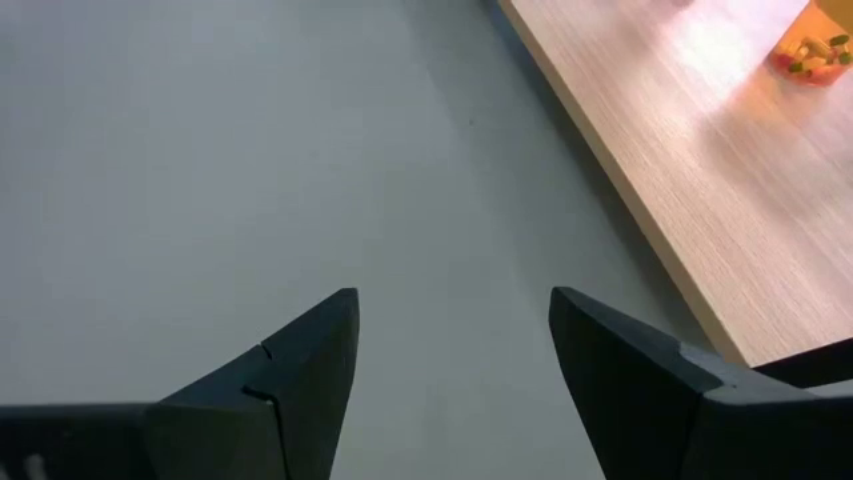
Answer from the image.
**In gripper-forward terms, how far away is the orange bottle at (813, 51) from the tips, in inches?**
6.7 inches

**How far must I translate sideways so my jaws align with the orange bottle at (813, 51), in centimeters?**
right 21.0 centimeters

